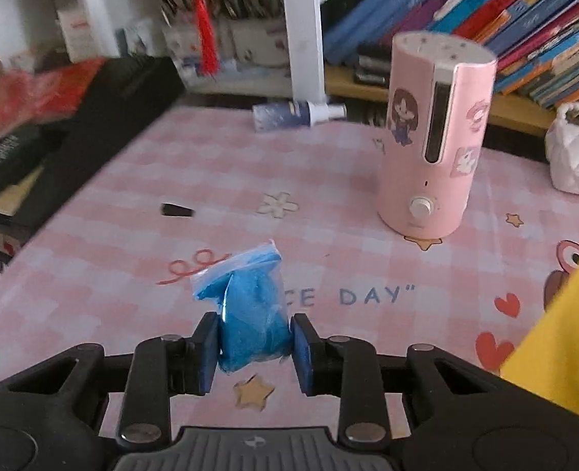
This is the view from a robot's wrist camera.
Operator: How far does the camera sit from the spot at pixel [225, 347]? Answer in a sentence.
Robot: The estimated depth of the spot at pixel [225, 347] from the camera is 12.2 centimetres.
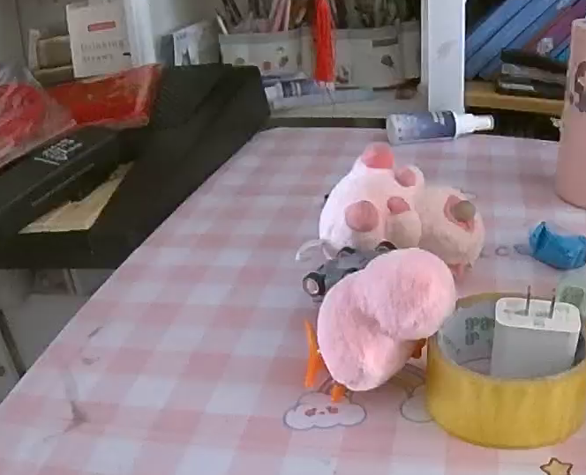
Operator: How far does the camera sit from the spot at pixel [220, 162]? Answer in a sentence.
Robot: The estimated depth of the spot at pixel [220, 162] from the camera is 72.2 centimetres.
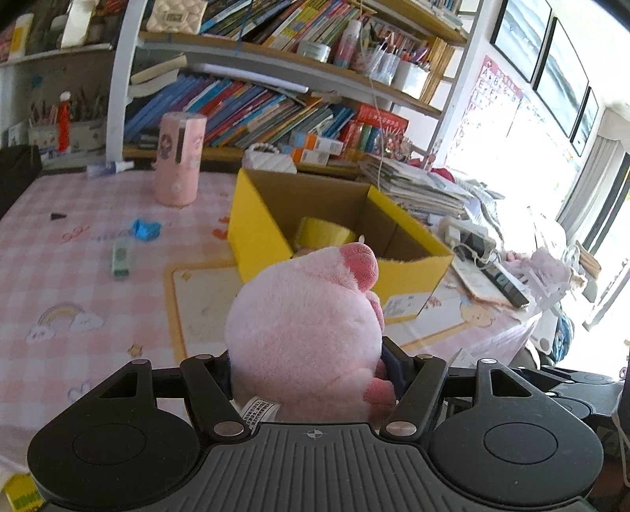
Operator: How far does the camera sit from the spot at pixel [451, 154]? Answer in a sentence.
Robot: The estimated depth of the spot at pixel [451, 154] from the camera is 138.1 centimetres.
